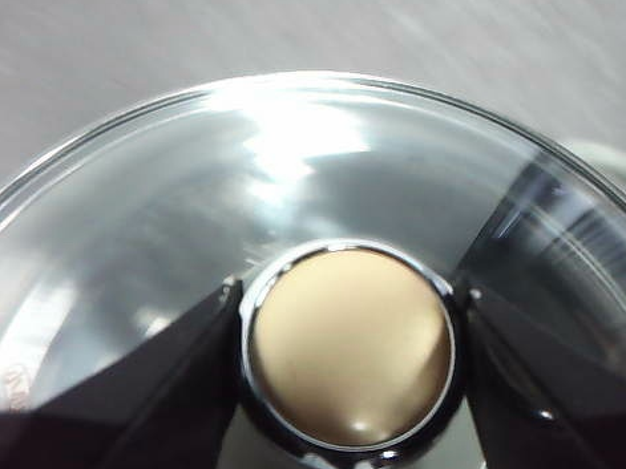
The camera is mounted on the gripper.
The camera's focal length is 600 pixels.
* **gap fingertips the lid at (x=186, y=193) (meters):** 0.10
